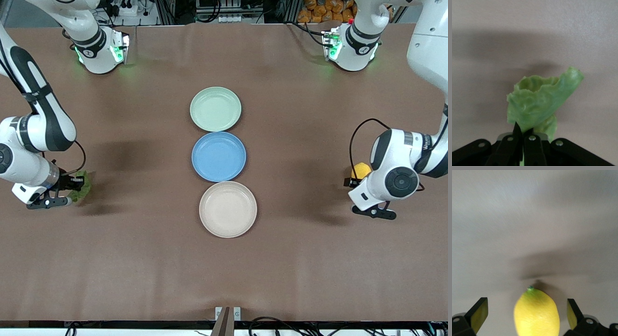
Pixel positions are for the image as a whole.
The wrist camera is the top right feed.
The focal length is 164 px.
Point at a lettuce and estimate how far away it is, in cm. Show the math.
Pixel: (541, 98)
Opposite edges: (516, 84), (560, 105)
Span in the image = sqrt((560 - 516)^2 + (105 - 84)^2) = 49 px
Physical span: about 4.2 cm
Depth = focal length * physical span / span in the image = 164 * 4.2 / 49 = 14.1 cm
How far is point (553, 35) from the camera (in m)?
0.174
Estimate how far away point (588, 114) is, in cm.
19.1
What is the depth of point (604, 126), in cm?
19.4
